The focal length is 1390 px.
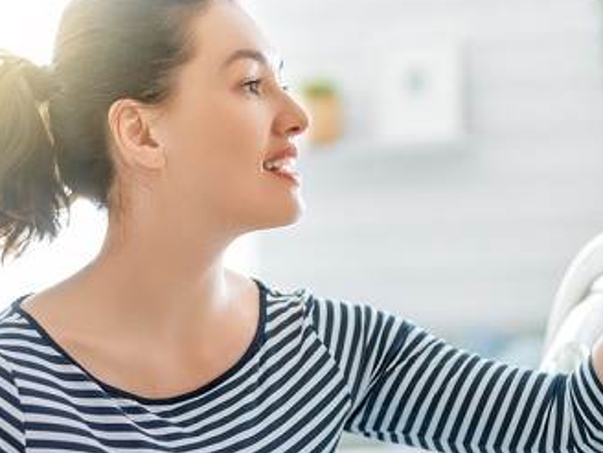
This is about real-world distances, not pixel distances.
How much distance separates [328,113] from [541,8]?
0.70 metres

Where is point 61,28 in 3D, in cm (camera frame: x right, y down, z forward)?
(-24, -20, 142)

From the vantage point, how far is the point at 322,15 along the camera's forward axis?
4.27m

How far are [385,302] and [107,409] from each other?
2.94 meters

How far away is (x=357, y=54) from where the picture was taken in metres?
4.23

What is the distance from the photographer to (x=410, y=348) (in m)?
1.43

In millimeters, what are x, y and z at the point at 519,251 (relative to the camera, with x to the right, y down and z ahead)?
(641, 73, 4065)

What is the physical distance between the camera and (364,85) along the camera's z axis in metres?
4.22

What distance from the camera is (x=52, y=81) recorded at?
1.40 m

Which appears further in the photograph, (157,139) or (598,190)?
(598,190)

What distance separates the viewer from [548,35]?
4.08m

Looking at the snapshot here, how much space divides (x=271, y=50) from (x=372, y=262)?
279 cm

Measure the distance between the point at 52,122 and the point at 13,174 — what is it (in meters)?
0.07

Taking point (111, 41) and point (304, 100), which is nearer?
point (111, 41)

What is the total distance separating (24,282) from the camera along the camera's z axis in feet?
14.9

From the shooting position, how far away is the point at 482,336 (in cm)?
375

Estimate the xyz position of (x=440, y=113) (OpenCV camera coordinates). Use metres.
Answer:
(0.41, -0.33, 4.07)

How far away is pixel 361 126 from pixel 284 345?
286 centimetres

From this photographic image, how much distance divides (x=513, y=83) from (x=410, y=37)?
0.34 meters

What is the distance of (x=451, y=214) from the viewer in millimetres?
4119

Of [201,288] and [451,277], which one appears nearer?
[201,288]
